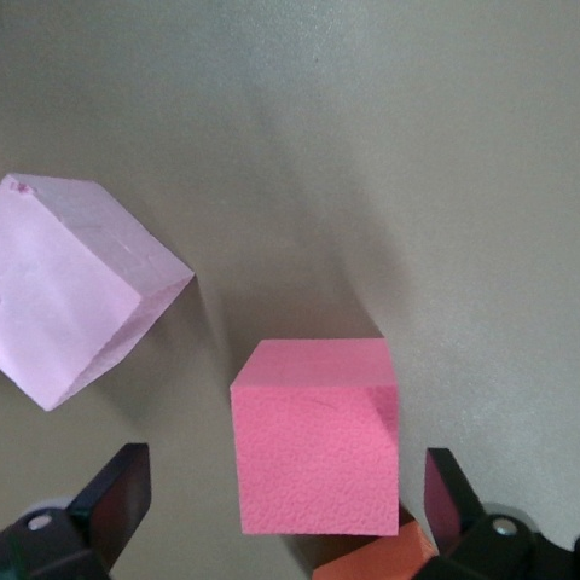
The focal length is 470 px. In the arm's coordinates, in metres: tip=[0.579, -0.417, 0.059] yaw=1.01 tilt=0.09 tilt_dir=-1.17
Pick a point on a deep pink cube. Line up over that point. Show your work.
Deep pink cube: pixel (317, 453)
Where the gripper would land: (289, 466)
Error right in the image ≈ 0.010 m
Error up in the image ≈ 0.005 m
Image right, in the arm's axes = (cos(yaw), sin(yaw)) = (cos(1.01), sin(1.01)) = (0.532, 0.847)
Image up, in the arm's axes = (-sin(yaw), cos(yaw)) = (-0.847, 0.532)
Move = error right * image right + error up * image up = 0.010 * (0.532, 0.847) + 0.005 * (-0.847, 0.532) = (0.001, 0.011) m
Goal = tip + move = (0.579, -0.417) + (0.001, 0.011) = (0.580, -0.406) m
Distance to move = sqrt(0.001^2 + 0.011^2) = 0.011 m
Lined up before moving (within 0.02 m)? 0.011 < 0.02, so yes
